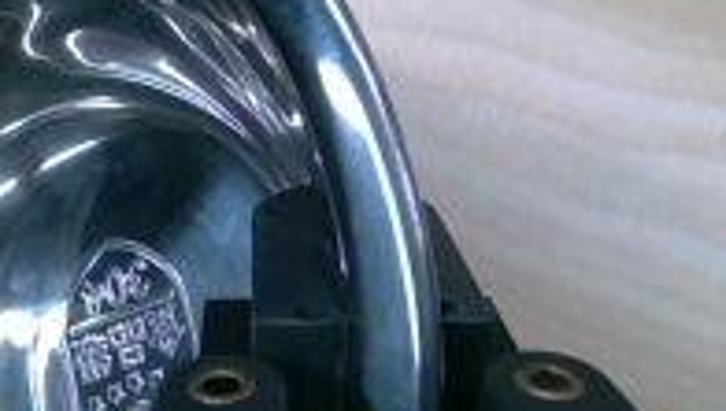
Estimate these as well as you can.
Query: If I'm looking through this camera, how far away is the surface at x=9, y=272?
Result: Roughly 15.6 cm from the viewpoint.
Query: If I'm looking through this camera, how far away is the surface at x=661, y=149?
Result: Roughly 19.0 cm from the viewpoint.
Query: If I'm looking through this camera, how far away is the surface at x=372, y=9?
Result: Roughly 21.2 cm from the viewpoint.
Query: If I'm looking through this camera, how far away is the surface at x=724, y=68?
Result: Roughly 19.5 cm from the viewpoint.
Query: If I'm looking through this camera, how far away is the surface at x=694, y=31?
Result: Roughly 19.9 cm from the viewpoint.
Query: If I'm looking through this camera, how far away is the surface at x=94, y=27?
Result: Roughly 13.5 cm from the viewpoint.
